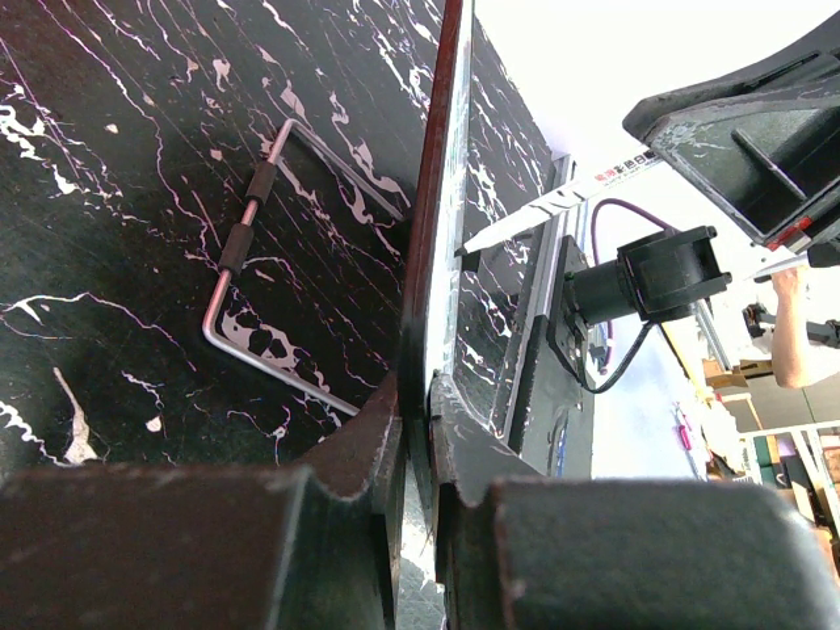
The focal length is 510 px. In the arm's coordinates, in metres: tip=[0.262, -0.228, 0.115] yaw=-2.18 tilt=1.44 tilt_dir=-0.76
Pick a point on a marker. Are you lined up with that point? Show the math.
Marker: at (572, 193)
Where the gripper would land, going straight down: (221, 446)
Error right in the picture: about 0.060 m
Error up in the picture: about 0.096 m
Picture right, in the arm's axes = (cos(yaw), sin(yaw)) = (cos(-2.18), sin(-2.18)) = (-0.572, -0.820)
Picture up, in the arm's axes = (-sin(yaw), cos(yaw)) = (0.820, -0.572)
Move = error right * picture right + error up * picture up = 0.060 * (-0.572, -0.820) + 0.096 * (0.820, -0.572) = (0.044, -0.104) m
New position = tip + move = (0.262, -0.228) + (0.044, -0.104) = (0.306, -0.332) m
Length of the move = sqrt(0.044^2 + (-0.104)^2) = 0.113 m
Lined up (within 0.02 m)? 0.113 >= 0.02, so no
